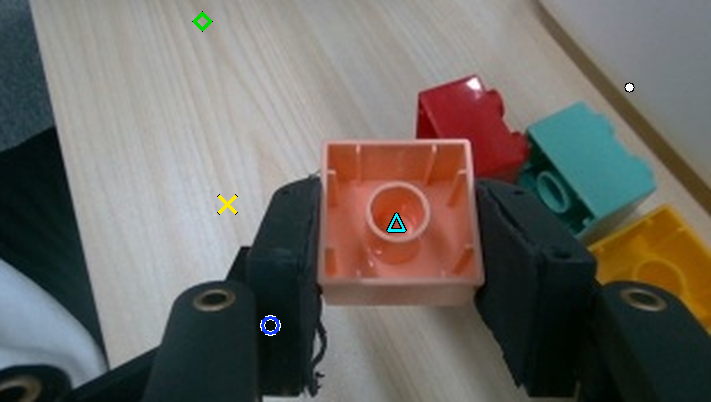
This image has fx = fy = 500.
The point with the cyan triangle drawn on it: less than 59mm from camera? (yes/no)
No.
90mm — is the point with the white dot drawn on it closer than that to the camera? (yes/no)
No.
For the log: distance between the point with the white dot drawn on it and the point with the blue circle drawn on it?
Approximately 142mm.
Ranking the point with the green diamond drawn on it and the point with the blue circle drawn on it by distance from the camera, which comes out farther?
The point with the green diamond drawn on it.
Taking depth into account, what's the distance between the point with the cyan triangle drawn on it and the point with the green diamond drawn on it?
Approximately 145mm.
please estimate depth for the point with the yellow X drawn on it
Approximately 169mm.
